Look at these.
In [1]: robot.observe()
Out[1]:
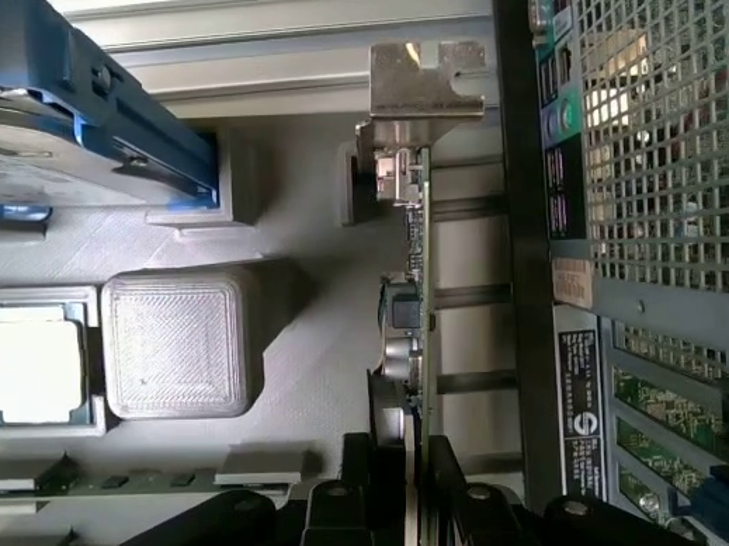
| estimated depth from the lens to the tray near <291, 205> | 25 cm. |
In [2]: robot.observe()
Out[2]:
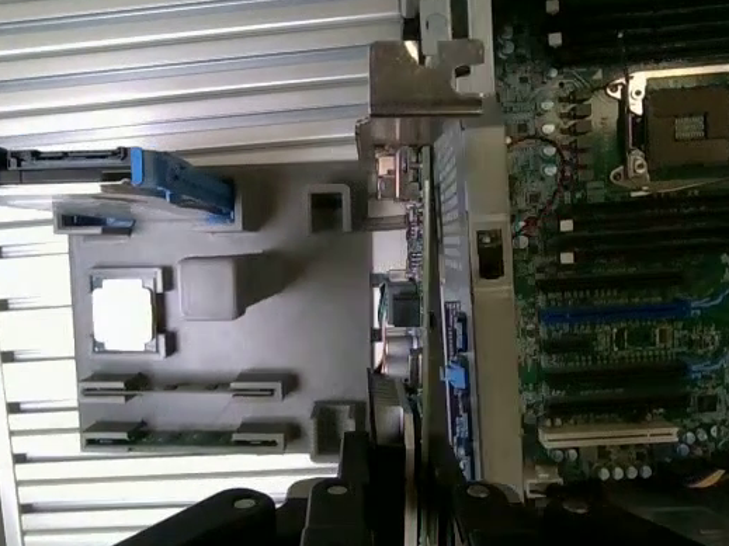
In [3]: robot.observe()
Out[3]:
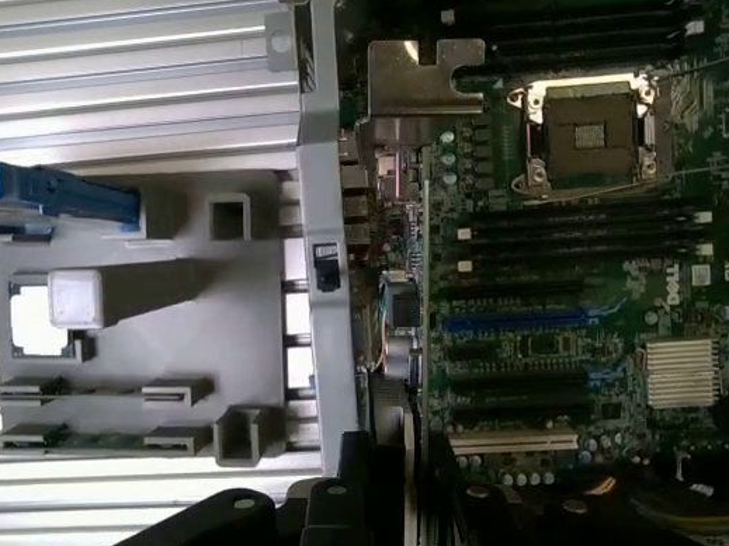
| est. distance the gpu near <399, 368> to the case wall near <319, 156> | 10 cm. |
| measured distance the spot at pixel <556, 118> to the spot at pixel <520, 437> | 21 cm. |
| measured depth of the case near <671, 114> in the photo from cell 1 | 14 cm. |
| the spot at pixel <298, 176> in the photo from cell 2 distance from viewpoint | 39 cm. |
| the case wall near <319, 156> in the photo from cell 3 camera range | 22 cm. |
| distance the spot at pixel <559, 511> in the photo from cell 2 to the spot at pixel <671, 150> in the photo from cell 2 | 32 cm. |
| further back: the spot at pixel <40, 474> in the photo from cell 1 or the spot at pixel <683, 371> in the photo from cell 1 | The spot at pixel <40, 474> in the photo from cell 1. |
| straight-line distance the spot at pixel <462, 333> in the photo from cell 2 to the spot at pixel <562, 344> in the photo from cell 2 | 16 cm. |
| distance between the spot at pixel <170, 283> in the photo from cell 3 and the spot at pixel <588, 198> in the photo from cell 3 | 28 cm. |
